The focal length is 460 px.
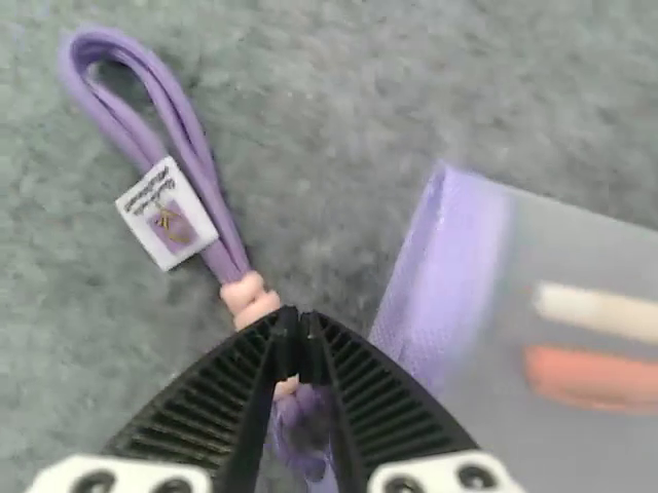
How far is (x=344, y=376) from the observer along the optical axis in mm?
104

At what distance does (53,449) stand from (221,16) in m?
0.15

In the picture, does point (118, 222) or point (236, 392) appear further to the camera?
point (118, 222)

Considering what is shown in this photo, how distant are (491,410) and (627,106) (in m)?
0.11

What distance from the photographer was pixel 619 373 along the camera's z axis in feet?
0.47

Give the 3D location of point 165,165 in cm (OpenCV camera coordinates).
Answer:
(-5.2, -2.5, 14.0)

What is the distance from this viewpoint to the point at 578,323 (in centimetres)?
14.6

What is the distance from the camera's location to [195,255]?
0.15 metres

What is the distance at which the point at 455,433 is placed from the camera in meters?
0.08

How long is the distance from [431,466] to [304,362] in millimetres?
54

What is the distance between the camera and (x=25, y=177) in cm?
15.9

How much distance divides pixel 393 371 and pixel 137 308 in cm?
9.4

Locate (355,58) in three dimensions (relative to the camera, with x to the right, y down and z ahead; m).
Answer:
(0.006, -0.065, 0.159)

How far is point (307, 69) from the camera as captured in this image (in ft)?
0.52

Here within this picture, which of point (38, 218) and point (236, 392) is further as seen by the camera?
point (38, 218)

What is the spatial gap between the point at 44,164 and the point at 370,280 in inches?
4.65

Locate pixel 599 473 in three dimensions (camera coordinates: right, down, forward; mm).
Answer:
(80, 70, 142)

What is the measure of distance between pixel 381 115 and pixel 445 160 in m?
0.03

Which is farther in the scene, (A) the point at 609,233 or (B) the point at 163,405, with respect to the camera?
(A) the point at 609,233

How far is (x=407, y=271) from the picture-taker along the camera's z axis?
14.8cm

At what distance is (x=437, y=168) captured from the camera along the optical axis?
6.06 inches
